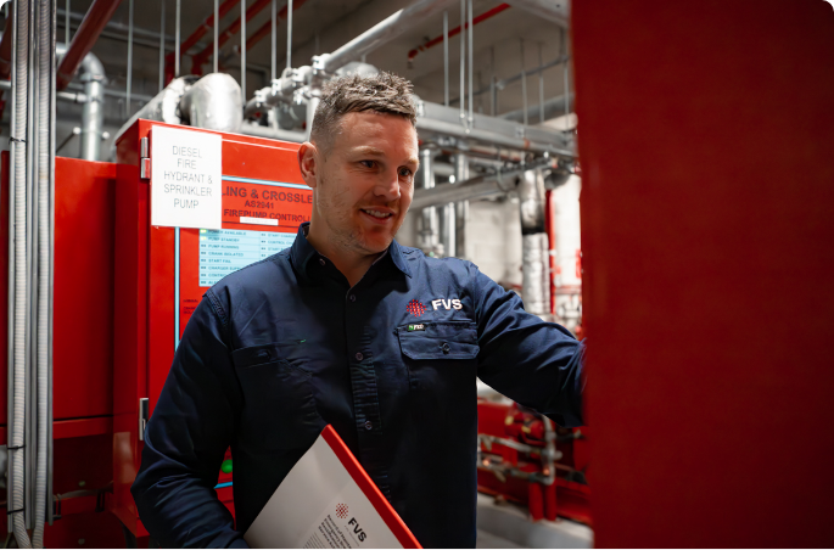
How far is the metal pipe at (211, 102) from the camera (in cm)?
185.6
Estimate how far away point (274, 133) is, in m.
2.722
